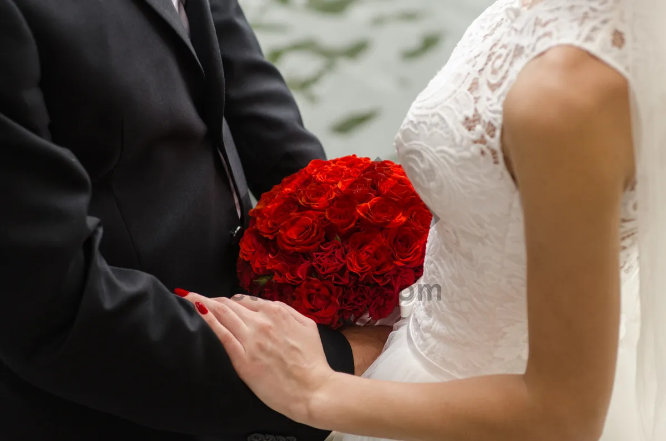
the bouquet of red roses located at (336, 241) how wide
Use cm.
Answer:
I'd say 21.1 centimetres.
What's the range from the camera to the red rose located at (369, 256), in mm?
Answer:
Approximately 969 millimetres.
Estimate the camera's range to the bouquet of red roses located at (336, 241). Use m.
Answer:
Estimated at 0.986 metres.
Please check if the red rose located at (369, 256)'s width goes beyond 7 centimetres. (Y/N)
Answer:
N
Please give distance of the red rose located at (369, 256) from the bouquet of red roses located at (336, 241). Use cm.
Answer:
About 4.0 centimetres, straight-line.
